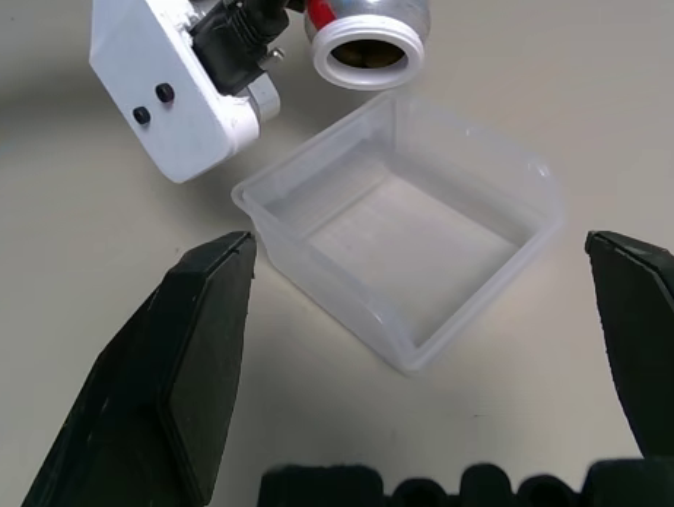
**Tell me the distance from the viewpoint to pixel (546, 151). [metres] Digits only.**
0.309

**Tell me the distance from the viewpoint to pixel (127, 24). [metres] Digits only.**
0.181

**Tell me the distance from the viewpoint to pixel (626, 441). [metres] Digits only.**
0.206

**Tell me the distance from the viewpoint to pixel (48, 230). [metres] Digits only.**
0.329

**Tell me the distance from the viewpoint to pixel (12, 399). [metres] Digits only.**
0.258

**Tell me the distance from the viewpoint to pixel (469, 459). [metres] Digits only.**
0.210

